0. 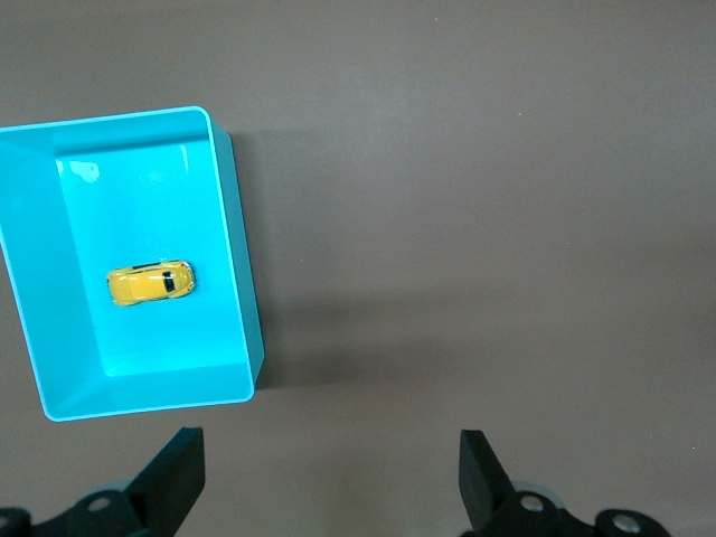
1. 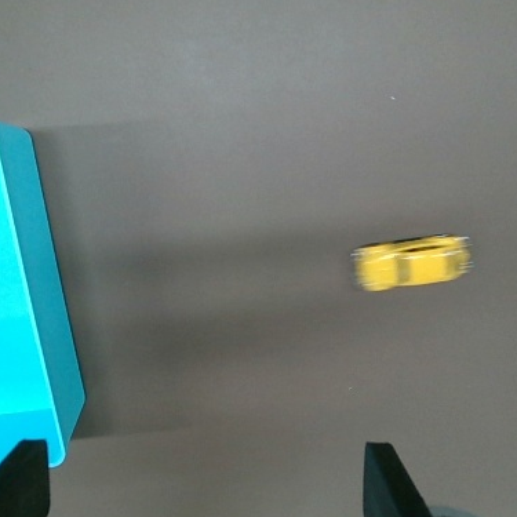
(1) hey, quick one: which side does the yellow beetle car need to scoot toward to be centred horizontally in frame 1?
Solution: Left.
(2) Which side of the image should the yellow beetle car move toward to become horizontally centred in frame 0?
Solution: Right.
